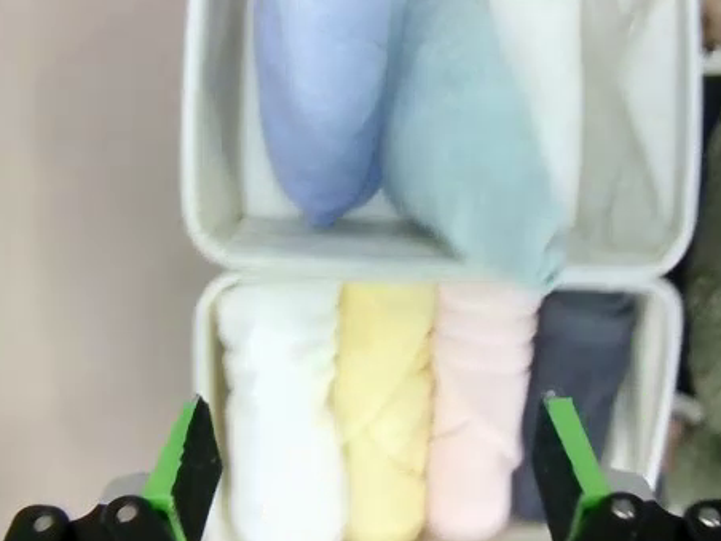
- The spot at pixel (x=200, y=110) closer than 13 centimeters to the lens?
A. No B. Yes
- A
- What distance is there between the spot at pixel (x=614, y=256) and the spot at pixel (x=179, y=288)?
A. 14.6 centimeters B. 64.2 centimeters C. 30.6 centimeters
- C
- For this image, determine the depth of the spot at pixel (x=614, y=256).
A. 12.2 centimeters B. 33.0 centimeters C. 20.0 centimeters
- B
